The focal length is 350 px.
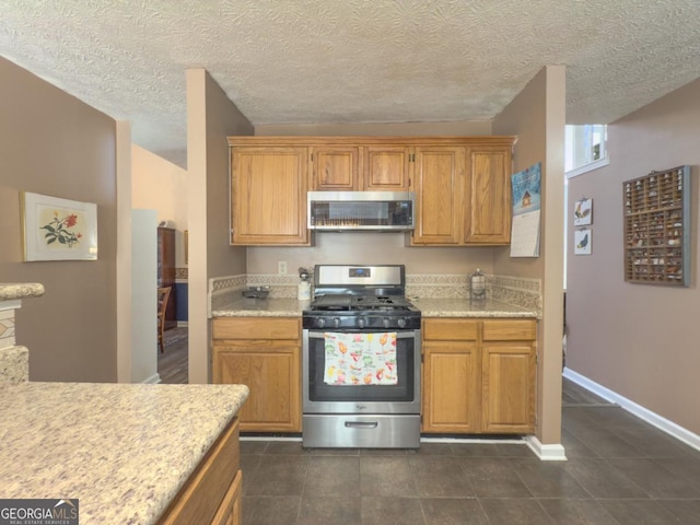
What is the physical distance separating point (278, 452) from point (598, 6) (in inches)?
121

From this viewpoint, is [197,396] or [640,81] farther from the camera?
[640,81]

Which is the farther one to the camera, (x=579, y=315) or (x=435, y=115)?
(x=579, y=315)

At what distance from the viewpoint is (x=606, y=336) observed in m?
3.17

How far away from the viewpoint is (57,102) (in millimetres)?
2312

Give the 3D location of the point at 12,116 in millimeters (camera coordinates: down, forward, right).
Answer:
(-837, 2010, -1935)

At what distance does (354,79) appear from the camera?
2.37 meters

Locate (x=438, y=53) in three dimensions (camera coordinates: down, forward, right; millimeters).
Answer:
(-1244, 2082, 523)

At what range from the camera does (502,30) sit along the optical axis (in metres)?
1.88

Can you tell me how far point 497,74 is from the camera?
7.66ft

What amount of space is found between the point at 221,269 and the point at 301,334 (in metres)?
0.77

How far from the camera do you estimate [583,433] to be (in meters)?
2.52

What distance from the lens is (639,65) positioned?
7.18 ft

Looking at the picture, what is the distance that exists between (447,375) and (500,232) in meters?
1.15

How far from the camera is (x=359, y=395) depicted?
2.34 metres

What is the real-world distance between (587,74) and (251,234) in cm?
258

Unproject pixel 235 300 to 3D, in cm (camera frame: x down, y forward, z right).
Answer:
(30, 279, -91)

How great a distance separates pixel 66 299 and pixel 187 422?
230 centimetres

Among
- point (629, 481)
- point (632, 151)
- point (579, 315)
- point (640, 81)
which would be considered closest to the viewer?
point (629, 481)

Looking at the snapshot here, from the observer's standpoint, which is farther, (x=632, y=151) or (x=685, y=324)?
(x=632, y=151)

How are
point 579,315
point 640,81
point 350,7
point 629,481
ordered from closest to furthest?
point 350,7 < point 629,481 < point 640,81 < point 579,315

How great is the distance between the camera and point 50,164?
2.26m

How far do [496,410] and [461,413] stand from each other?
9.2 inches
